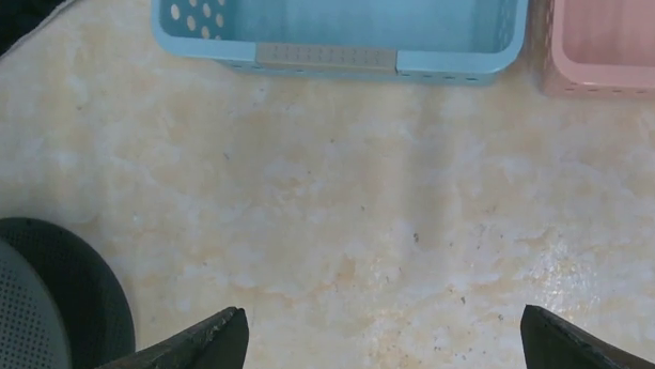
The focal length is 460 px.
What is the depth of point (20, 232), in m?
0.36
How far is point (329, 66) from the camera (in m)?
0.25
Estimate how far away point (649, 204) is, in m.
0.32
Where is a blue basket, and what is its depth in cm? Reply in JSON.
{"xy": [424, 36], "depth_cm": 32.3}
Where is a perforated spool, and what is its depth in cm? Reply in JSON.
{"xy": [0, 309], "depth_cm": 30.7}
